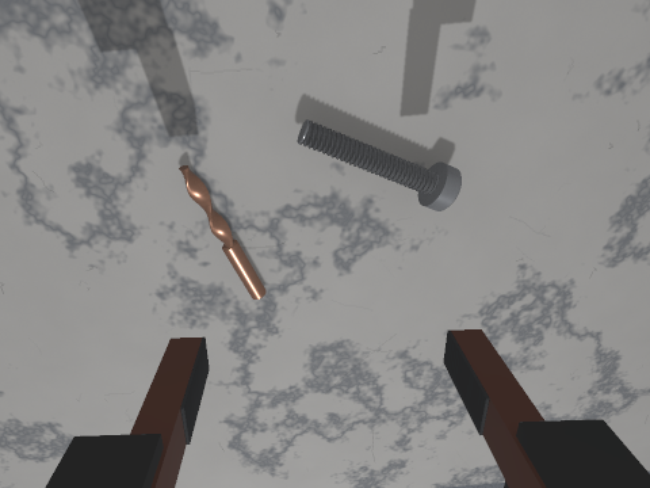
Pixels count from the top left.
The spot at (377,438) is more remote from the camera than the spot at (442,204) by 0.123 meters.
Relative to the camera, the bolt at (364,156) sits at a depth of 0.200 meters.
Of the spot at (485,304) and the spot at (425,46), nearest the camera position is the spot at (425,46).
